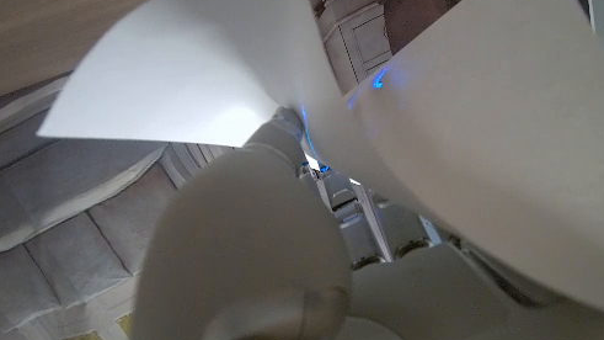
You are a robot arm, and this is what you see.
Estimate the camera's range to point [32, 263]. Measure in inches. A rough figure will do. Answer: 24 in from the camera.
What's farther from the viewpoint: point [48, 47] or point [158, 176]? Answer: point [158, 176]
Along the viewing direction, how far away is point [101, 307] (inches)? A rough figure will do. Answer: Somewhere near 23 in.
Let me know the depth of point [96, 306]. Measure in inches. A rough figure will do. Answer: 23 in.
